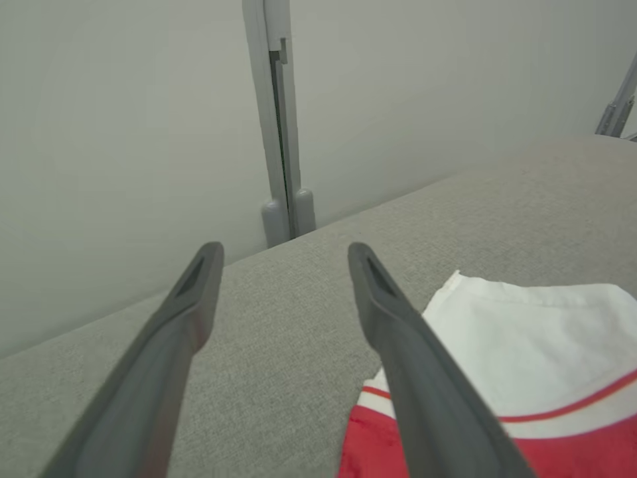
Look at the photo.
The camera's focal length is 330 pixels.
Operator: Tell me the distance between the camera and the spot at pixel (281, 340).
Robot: around 23.2 centimetres
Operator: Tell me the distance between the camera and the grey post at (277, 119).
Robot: around 52.3 centimetres
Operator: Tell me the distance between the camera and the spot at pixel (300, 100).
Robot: around 50.9 centimetres
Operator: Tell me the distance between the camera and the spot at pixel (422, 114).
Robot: around 64.3 centimetres
